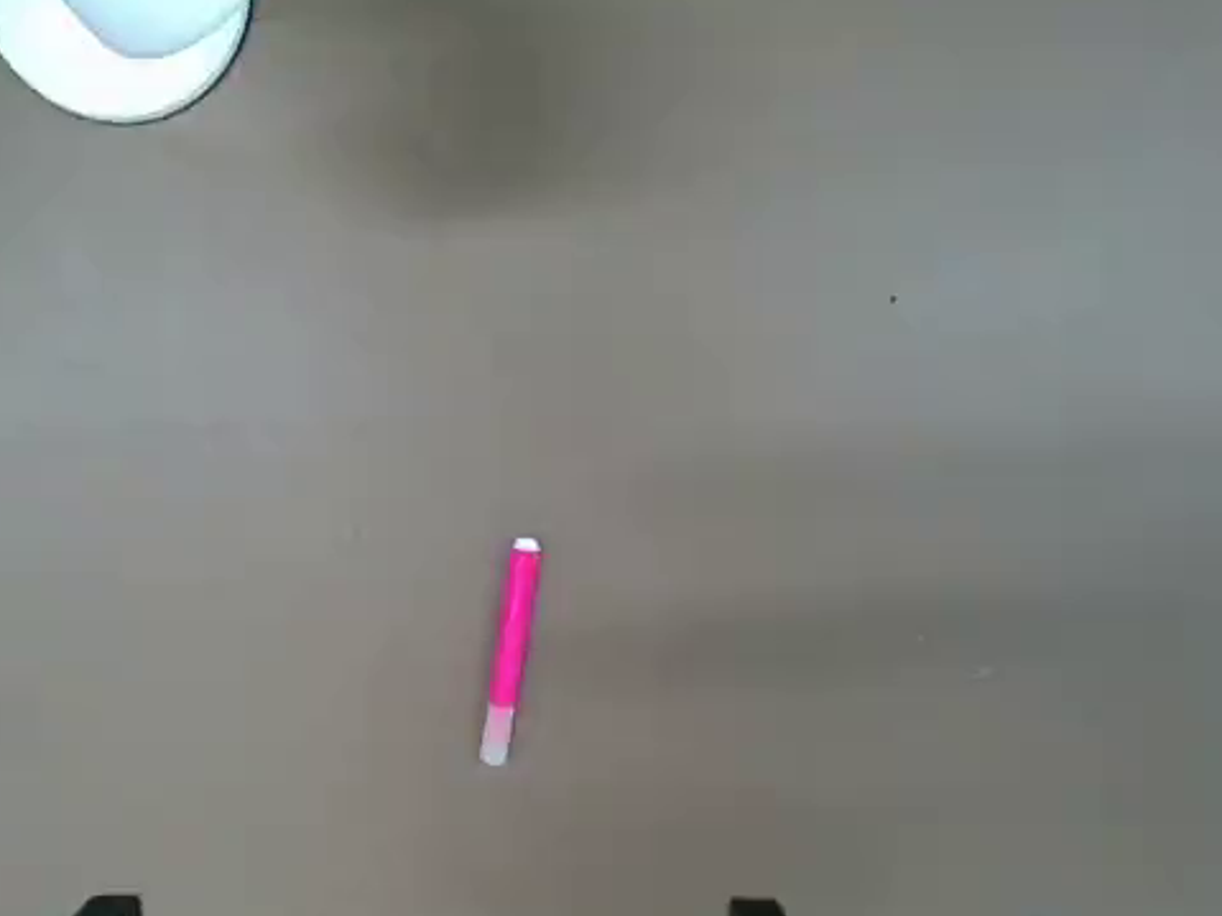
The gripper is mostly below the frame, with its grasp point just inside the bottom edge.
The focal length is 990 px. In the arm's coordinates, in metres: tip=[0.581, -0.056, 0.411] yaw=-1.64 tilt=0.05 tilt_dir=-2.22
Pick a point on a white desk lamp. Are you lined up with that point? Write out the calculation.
White desk lamp: at (118, 44)
Where the gripper would land: (463, 572)
Offset right in the image ≈ -0.096 m
Offset up in the image ≈ 0.187 m
Image right, in the arm's axes = (cos(yaw), sin(yaw)) = (cos(-1.64), sin(-1.64)) = (-0.069, -0.998)
Image up, in the arm's axes = (-sin(yaw), cos(yaw)) = (0.998, -0.069)
Move = offset right · image right + offset up · image up = -0.096 · (-0.069, -0.998) + 0.187 · (0.998, -0.069) = (0.193, 0.083) m
Target = tip + move = (0.581, -0.056) + (0.193, 0.083) = (0.774, 0.027) m
Length of the move = √(0.193² + 0.083²) = 0.210 m
Lined up (within 0.02 m)? 0.210 ≥ 0.02, so no
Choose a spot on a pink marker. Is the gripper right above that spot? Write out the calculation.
Pink marker: at (526, 552)
Where the gripper would land: (463, 572)
Offset right in the image ≈ 0.035 m
Offset up in the image ≈ 0.012 m
Image right, in the arm's axes = (cos(yaw), sin(yaw)) = (cos(-1.64), sin(-1.64)) = (-0.069, -0.998)
Image up, in the arm's axes = (-sin(yaw), cos(yaw)) = (0.998, -0.069)
Move = offset right · image right + offset up · image up = 0.035 · (-0.069, -0.998) + 0.012 · (0.998, -0.069) = (0.010, -0.036) m
Target = tip + move = (0.581, -0.056) + (0.010, -0.036) = (0.591, -0.092) m
Length of the move = √(0.010² + (-0.036)²) = 0.037 m
Lined up (within 0.02 m)? 0.037 ≥ 0.02, so no
